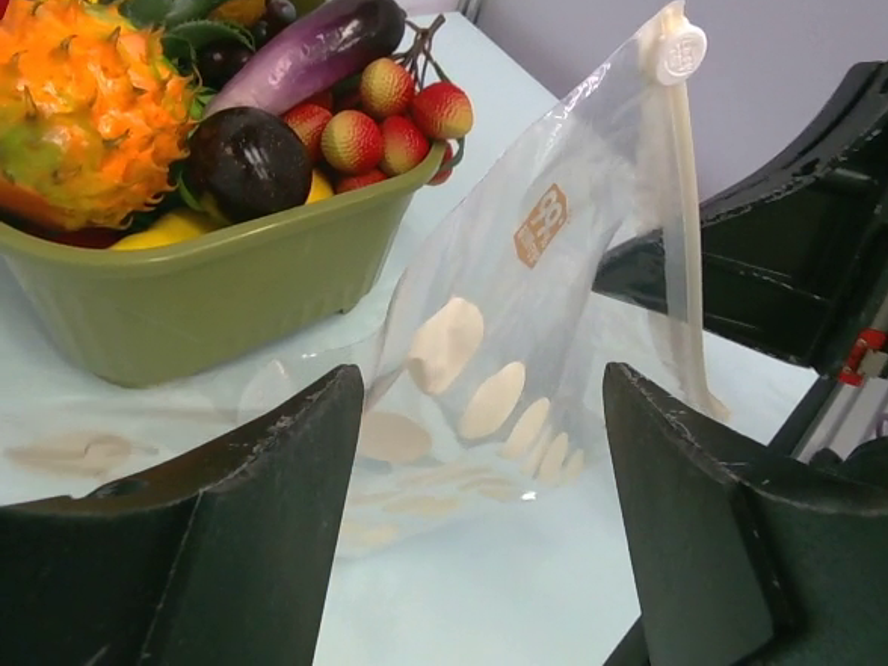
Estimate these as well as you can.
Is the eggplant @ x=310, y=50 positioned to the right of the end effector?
nope
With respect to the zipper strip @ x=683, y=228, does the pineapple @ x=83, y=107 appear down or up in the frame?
up
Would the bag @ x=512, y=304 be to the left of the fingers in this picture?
nope
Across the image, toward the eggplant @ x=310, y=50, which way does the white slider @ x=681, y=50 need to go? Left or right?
left
